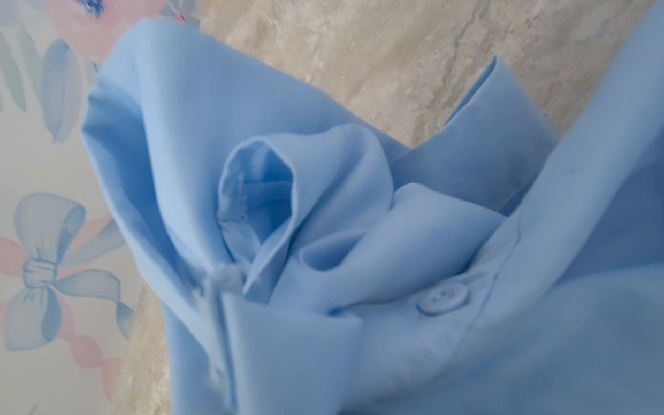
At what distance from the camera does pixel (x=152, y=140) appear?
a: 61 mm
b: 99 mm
b
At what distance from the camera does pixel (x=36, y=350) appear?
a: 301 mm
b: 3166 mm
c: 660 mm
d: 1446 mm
a
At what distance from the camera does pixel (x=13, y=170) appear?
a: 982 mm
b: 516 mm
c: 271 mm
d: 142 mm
c
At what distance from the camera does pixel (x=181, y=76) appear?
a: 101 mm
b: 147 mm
a
